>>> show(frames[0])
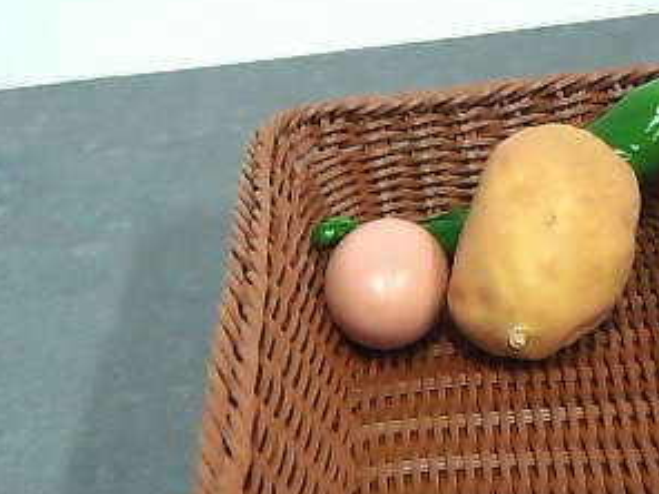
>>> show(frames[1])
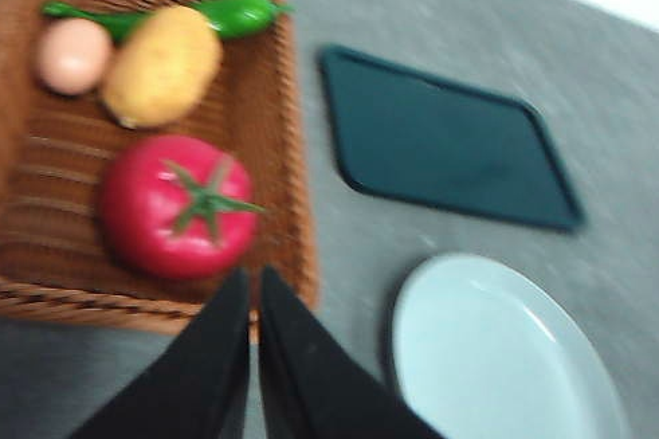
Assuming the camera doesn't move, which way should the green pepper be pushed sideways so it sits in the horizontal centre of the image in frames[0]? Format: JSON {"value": "left"}
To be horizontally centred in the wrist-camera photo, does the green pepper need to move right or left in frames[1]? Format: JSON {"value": "right"}
